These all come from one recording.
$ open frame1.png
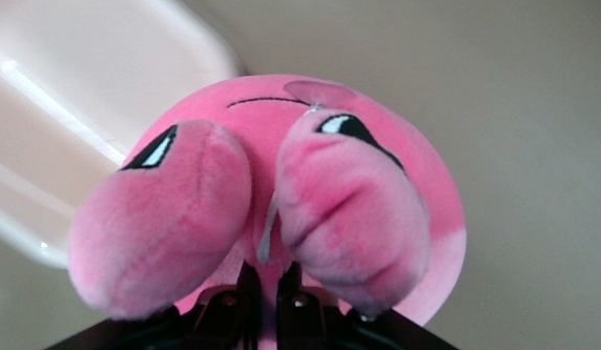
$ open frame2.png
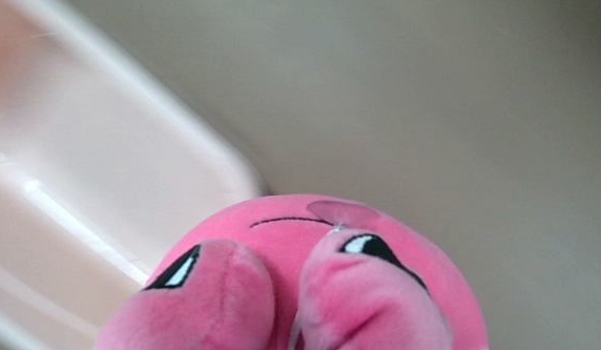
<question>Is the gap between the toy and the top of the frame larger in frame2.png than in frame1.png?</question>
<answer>yes</answer>
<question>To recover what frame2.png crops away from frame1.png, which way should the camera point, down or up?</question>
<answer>down</answer>
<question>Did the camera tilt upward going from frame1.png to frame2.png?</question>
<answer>yes</answer>
